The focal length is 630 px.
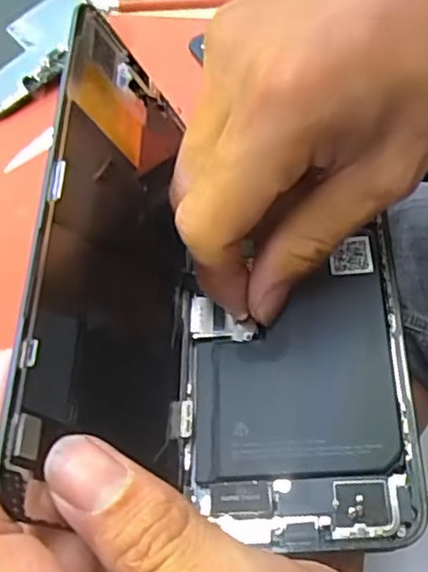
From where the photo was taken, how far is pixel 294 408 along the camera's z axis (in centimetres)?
20.8

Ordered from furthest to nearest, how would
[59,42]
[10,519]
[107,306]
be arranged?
[59,42]
[107,306]
[10,519]

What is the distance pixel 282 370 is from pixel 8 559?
113 mm

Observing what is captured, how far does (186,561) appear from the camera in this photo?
13.3 cm

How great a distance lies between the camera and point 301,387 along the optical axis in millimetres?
212

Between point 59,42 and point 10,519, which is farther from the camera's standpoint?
point 59,42

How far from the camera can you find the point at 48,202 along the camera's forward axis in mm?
169

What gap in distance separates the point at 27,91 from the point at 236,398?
0.173m

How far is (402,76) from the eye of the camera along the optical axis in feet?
0.558

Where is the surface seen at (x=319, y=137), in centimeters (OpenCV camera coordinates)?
(2.8, -3.9, 16.6)

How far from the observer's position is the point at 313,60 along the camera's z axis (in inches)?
6.34

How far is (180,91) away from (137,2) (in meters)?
0.061

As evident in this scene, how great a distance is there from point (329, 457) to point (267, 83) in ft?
0.375

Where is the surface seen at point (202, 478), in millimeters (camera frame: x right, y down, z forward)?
(-3, 62, 202)

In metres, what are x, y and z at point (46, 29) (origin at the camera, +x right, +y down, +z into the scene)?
(-0.076, -0.117, 0.306)

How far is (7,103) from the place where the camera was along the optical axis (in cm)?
29.2

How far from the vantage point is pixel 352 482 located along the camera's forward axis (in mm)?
194

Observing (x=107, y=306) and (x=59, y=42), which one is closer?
(x=107, y=306)

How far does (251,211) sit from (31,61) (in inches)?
6.77

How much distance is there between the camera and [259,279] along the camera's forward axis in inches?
8.24

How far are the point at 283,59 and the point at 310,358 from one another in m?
0.100

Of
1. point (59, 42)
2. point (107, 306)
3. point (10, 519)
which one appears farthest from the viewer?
point (59, 42)
